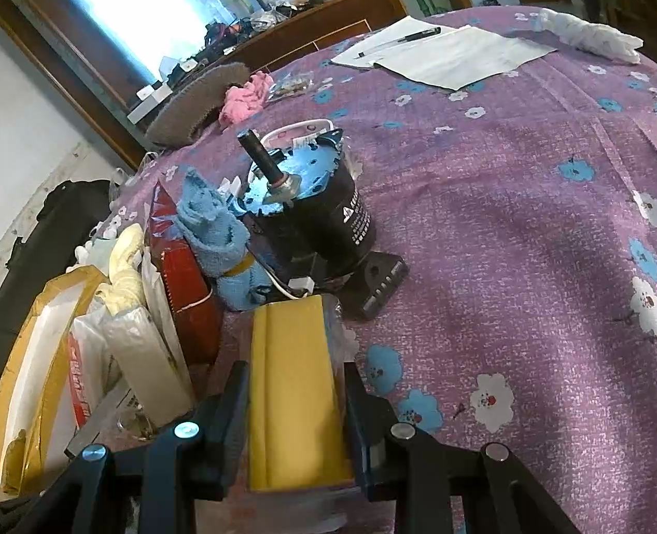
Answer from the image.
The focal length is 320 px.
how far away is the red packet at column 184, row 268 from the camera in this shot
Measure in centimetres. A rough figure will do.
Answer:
The camera is 13 centimetres from the red packet at column 184, row 268.
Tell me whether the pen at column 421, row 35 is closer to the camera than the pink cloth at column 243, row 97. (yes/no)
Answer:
Yes.
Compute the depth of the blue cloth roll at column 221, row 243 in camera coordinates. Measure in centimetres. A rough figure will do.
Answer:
The camera is 14 centimetres from the blue cloth roll at column 221, row 243.
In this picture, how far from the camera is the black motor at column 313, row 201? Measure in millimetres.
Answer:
Roughly 145 millimetres.
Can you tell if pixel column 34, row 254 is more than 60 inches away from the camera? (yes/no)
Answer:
No.
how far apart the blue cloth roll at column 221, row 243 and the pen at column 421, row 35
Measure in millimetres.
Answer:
Straight line: 480 millimetres.
